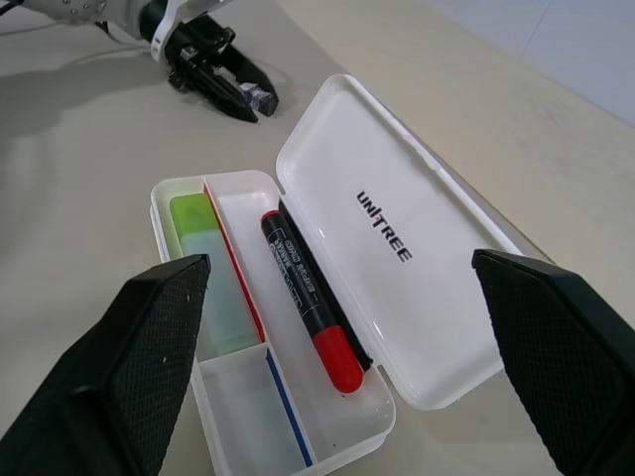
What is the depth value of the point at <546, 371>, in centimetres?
7.2
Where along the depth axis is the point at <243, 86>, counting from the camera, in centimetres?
38.1
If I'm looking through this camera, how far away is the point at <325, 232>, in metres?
0.260
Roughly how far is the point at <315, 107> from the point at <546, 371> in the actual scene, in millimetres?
233
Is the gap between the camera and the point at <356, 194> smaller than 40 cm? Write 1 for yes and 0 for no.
1
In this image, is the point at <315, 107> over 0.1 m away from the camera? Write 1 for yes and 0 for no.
1
